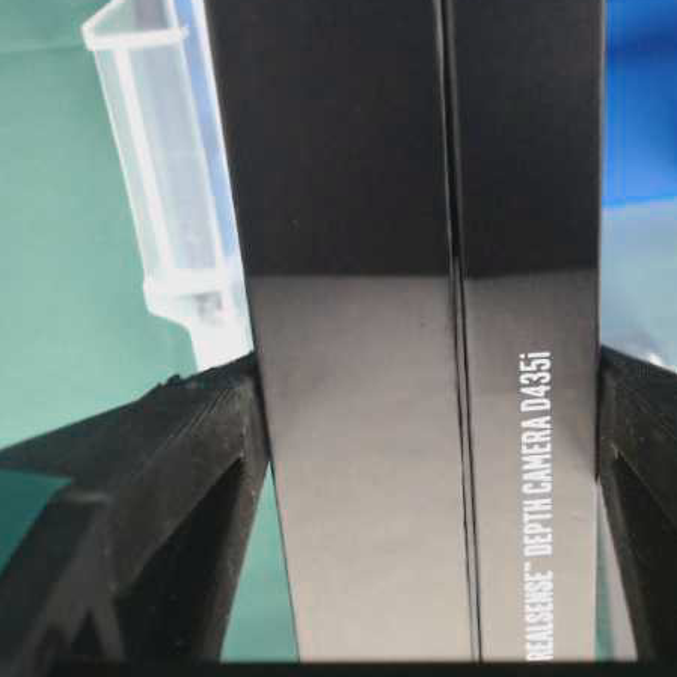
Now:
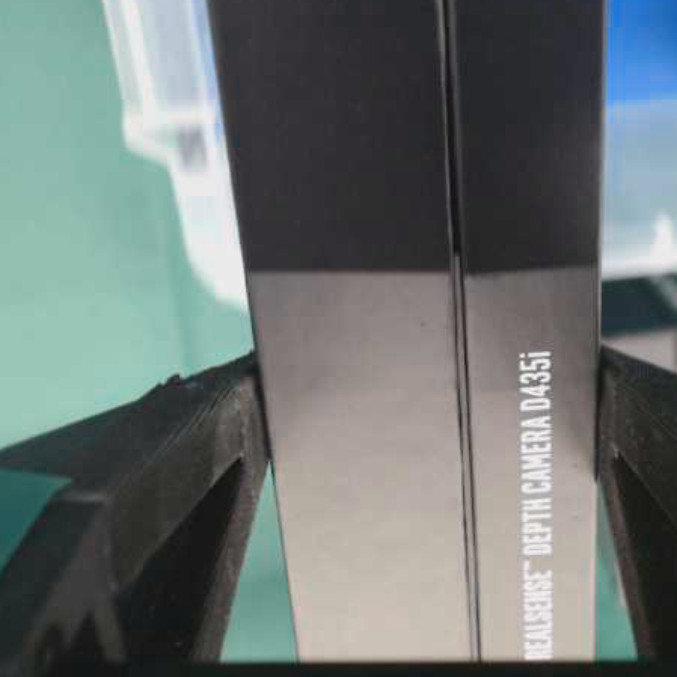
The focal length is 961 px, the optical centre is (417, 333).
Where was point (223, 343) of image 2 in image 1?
hidden
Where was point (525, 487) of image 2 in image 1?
moved
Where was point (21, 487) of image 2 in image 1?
on the gripper
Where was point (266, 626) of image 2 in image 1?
out of view
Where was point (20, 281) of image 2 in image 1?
[37, 381]
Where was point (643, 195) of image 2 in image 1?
[638, 318]
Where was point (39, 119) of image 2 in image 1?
[54, 231]
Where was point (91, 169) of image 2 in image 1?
[104, 276]
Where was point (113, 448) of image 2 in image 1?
on the gripper
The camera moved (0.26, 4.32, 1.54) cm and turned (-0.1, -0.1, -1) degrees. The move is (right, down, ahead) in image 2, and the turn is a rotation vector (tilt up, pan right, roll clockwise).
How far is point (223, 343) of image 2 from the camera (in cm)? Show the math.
Same point in image 1: hidden, so can't triangulate
Depth ≈ 47.2 cm
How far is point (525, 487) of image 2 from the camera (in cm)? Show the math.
Same point in image 1: it moved, so can't triangulate
Depth ≈ 15.6 cm
